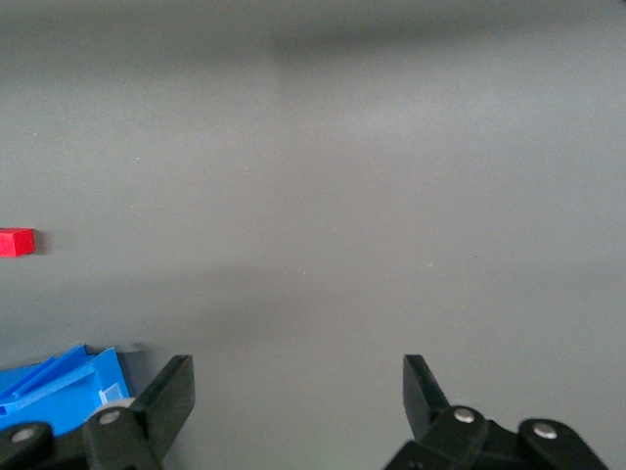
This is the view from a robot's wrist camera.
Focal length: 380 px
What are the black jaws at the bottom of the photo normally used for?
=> Gripping and picking things up
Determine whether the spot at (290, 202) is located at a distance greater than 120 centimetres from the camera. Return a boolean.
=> False
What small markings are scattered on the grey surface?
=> Tiny pale specks
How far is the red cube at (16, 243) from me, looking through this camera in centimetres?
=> 54.8
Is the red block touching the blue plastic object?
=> No
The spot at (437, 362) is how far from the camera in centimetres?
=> 60.2
